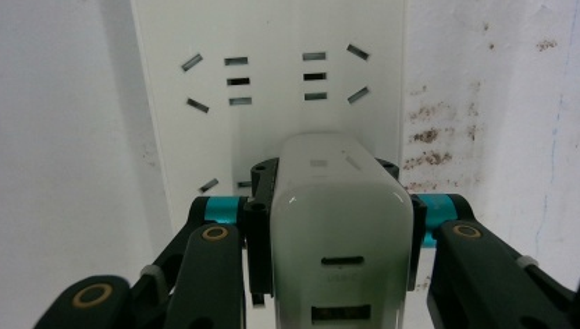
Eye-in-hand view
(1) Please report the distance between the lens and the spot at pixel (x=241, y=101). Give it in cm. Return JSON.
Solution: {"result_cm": 10.2}
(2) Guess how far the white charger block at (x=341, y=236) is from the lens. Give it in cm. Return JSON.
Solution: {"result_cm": 6.3}
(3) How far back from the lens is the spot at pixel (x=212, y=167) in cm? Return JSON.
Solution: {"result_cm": 10.7}
